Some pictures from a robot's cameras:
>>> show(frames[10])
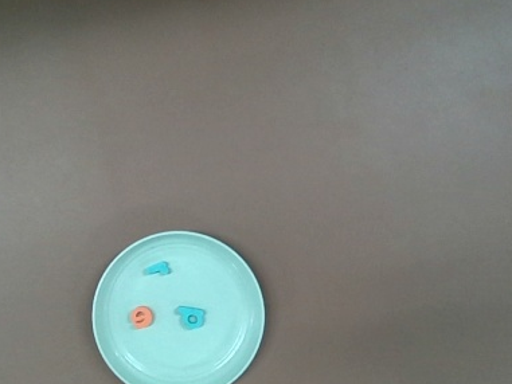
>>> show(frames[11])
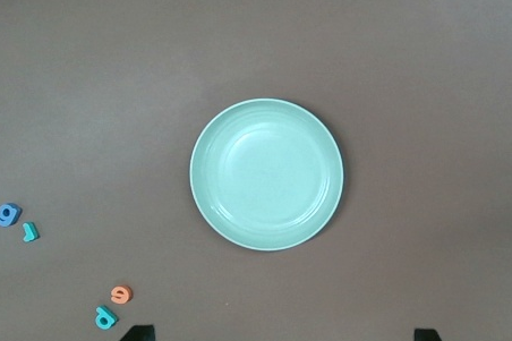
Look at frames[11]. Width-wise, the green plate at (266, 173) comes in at 20.1 centimeters.
